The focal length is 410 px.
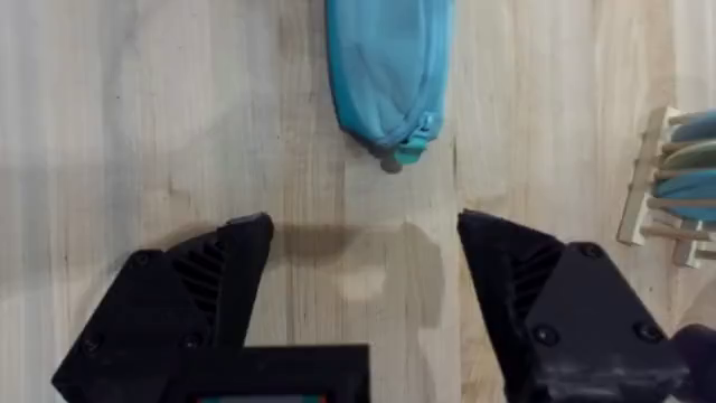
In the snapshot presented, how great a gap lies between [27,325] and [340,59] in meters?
0.26

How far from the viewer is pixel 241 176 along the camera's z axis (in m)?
0.29

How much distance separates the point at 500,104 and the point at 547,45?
0.228 feet

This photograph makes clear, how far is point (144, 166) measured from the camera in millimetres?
272

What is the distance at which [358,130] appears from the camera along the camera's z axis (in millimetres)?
285

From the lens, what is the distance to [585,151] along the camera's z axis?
14.04 inches

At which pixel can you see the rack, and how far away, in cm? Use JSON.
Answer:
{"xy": [641, 185], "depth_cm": 35.8}

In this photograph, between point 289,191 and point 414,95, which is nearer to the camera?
point 414,95

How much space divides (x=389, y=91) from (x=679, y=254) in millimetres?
327

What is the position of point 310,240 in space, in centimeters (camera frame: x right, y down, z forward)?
(-3.8, 3.2, 29.9)

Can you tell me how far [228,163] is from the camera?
0.28 m

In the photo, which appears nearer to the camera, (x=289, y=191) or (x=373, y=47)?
(x=373, y=47)

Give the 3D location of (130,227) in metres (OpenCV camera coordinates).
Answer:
(-0.154, 0.021, 0.270)

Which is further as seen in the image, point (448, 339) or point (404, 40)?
point (448, 339)

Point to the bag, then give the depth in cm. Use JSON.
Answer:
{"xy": [386, 56], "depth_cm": 23.0}

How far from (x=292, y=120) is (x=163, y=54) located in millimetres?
95

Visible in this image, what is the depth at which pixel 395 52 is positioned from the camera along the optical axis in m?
0.23

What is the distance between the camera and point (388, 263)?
0.31 m

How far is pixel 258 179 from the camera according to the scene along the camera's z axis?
0.952ft
